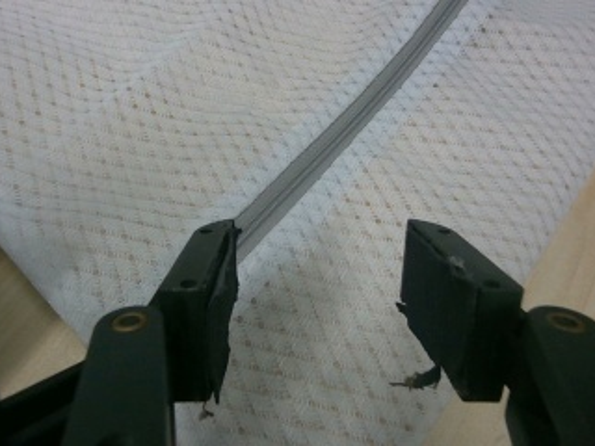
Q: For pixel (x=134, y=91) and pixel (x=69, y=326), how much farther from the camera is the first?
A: Roughly 38mm.
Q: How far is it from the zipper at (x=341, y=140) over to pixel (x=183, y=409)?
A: Roughly 109mm.
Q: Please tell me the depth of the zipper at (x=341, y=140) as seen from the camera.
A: Roughly 158mm.
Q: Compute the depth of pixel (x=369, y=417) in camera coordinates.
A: Roughly 119mm.
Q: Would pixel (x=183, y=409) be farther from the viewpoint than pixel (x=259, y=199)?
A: No.
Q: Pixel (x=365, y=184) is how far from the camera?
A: Roughly 151mm.
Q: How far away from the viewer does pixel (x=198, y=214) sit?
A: Roughly 142mm.
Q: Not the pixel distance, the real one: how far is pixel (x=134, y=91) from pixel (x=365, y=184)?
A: Roughly 100mm.
